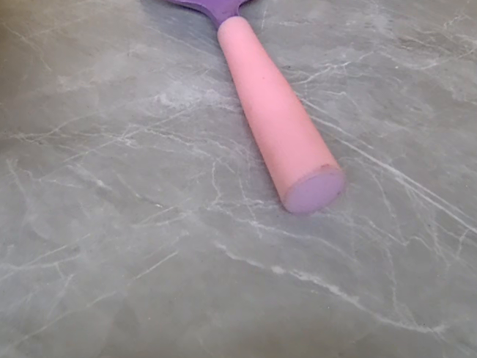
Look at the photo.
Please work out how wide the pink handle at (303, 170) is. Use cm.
2.3 cm
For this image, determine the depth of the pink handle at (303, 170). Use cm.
19.1 cm
